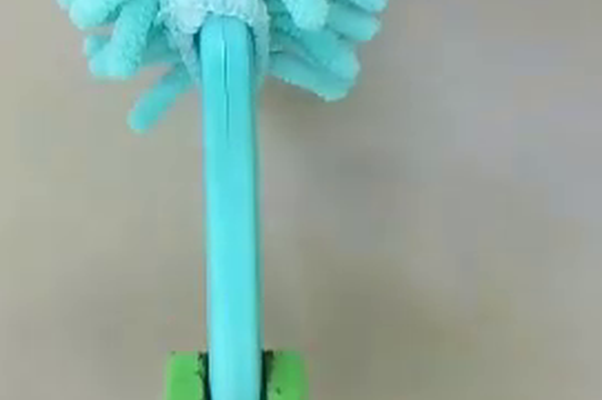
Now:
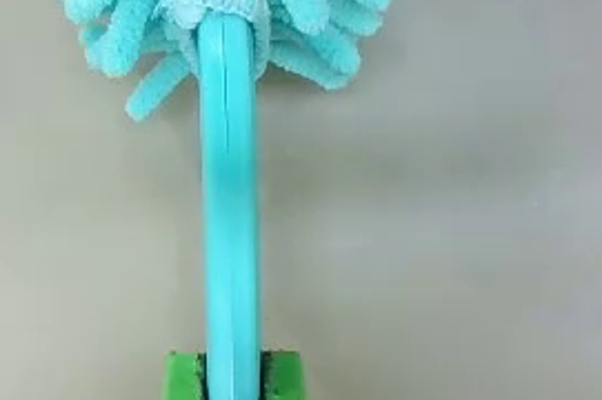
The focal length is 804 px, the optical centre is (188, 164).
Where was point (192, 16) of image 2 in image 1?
moved
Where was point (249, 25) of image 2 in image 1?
moved
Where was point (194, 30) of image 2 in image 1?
moved
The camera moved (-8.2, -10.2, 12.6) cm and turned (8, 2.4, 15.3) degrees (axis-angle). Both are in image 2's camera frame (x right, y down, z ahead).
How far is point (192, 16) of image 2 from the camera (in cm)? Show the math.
Match in image 1: it moved, so can't triangulate
Estimated depth ≈ 13.6 cm
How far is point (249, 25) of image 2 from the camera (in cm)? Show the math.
Match in image 1: it moved, so can't triangulate
Estimated depth ≈ 13.8 cm
